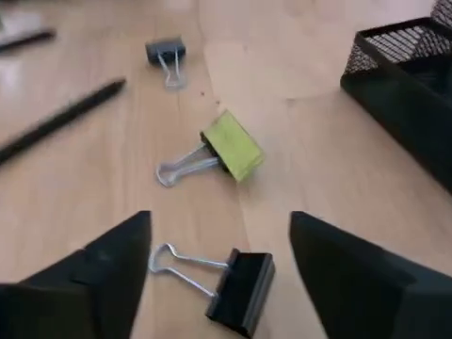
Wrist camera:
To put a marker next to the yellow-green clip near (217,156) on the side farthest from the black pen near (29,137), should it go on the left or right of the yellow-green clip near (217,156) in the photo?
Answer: right
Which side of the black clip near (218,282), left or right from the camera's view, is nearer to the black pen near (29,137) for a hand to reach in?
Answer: left
